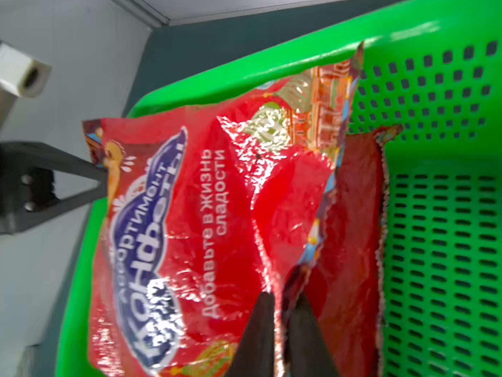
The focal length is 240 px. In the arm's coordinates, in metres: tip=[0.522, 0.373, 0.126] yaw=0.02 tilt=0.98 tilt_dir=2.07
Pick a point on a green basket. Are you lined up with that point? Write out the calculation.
Green basket: pixel (489, 56)
Where the gripper would land, going straight down: (316, 303)
Offset right in the image ~ 0.090 m
Offset up in the image ~ 0.098 m
Image right, in the arm's axes = (cos(yaw), sin(yaw)) = (cos(0.02), sin(0.02)) = (1.000, 0.020)
Image up, in the arm's axes = (-sin(yaw), cos(yaw)) = (-0.020, 1.000)
Move = offset right * image right + offset up * image up = 0.090 * (1.000, 0.020) + 0.098 * (-0.020, 1.000) = (0.088, 0.100) m
Goal = tip + move = (0.522, 0.373) + (0.088, 0.100) = (0.610, 0.473) m
Length of the move = sqrt(0.088**2 + 0.100**2) = 0.133 m
Lined up (within 0.02 m)? 0.133 >= 0.02, so no
